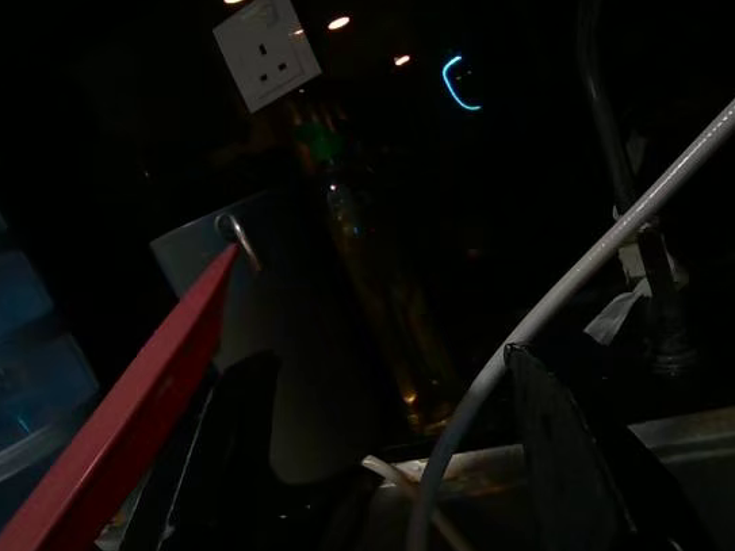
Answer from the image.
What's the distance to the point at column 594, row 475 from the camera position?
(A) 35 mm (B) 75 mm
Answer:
B
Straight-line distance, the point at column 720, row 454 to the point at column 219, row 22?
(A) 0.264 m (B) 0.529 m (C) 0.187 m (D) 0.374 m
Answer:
B
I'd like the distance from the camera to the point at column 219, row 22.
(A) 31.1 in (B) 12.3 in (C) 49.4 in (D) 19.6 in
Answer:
D
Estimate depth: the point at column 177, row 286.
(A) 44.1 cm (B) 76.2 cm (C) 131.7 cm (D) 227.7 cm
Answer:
A
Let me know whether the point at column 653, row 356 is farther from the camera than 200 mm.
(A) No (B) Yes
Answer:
B
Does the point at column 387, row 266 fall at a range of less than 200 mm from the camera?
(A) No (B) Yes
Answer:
A
